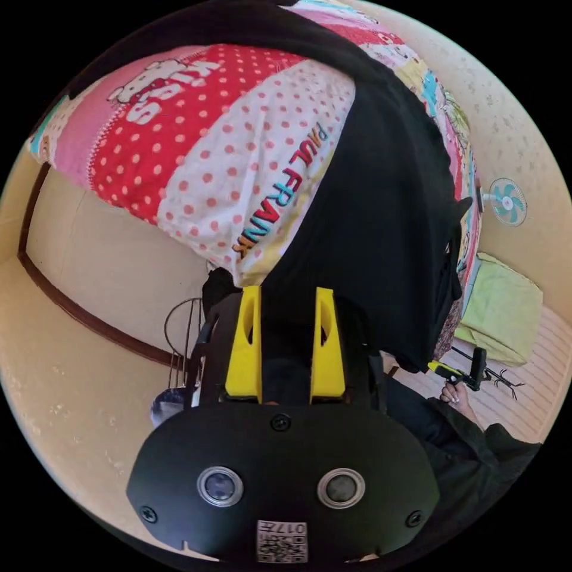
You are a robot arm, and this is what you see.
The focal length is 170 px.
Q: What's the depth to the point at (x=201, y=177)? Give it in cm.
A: 11.6 centimeters.
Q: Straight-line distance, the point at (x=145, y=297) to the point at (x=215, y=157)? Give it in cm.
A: 88.6 centimeters.
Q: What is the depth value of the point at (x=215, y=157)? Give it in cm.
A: 11.3 centimeters.
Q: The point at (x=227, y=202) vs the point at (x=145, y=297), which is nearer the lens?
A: The point at (x=227, y=202).
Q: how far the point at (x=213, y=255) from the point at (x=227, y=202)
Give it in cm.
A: 6.6 centimeters.
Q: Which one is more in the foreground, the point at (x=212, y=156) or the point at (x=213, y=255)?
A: The point at (x=212, y=156).
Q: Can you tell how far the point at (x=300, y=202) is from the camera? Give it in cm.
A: 16.2 centimeters.
